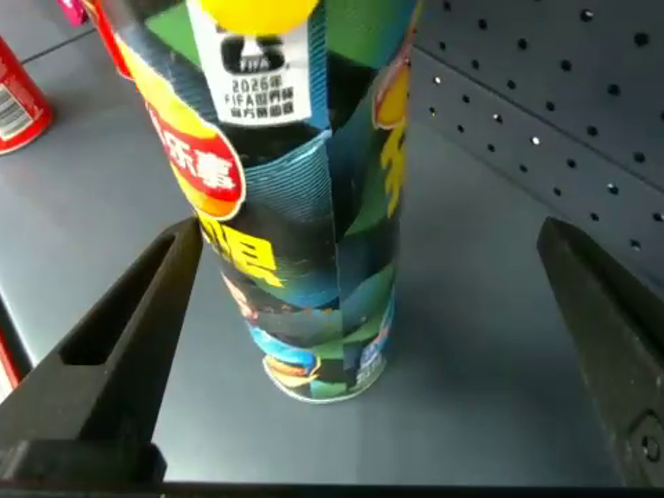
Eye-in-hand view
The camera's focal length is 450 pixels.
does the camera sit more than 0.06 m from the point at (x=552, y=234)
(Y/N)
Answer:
Y.
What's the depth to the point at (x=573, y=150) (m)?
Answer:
0.242 m.
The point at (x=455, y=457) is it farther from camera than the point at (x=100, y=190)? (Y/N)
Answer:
N.
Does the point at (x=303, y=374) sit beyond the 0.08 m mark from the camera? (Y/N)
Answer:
Y.
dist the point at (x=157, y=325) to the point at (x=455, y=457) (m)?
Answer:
0.167 m.
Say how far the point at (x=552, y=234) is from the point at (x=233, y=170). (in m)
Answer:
0.084 m.
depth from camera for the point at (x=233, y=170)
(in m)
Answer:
0.094 m.
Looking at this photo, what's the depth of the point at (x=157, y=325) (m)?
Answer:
0.098 m.
